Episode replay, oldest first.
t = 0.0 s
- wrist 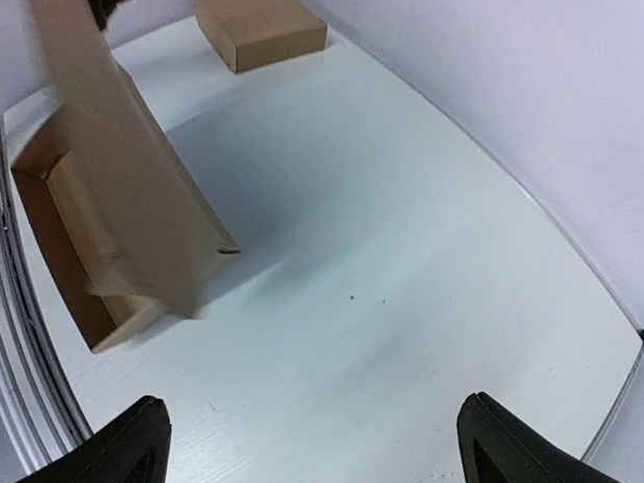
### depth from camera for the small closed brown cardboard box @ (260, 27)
approximately 560 mm

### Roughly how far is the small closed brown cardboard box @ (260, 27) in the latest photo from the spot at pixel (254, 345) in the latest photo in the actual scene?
approximately 535 mm

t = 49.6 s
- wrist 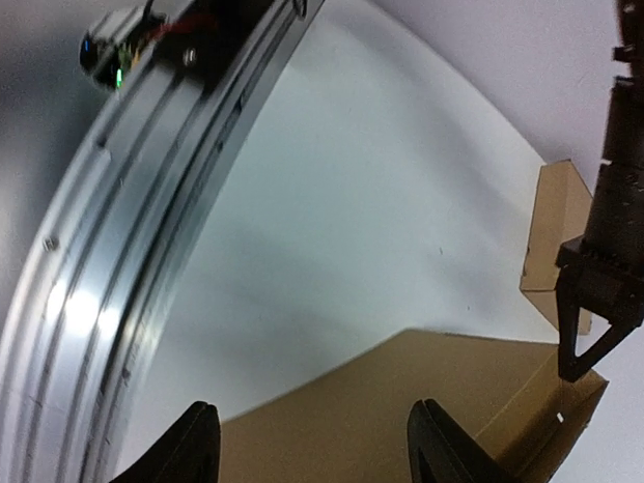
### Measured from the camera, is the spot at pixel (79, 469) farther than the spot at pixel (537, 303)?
no

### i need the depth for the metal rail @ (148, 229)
approximately 260 mm

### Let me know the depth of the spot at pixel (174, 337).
approximately 267 mm

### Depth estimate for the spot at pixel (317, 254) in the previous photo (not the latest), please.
approximately 442 mm

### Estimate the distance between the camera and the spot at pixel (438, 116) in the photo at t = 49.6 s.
approximately 447 mm

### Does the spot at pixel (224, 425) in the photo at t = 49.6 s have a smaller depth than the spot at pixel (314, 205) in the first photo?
yes

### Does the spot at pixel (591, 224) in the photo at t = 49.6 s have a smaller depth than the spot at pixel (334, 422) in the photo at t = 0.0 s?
yes

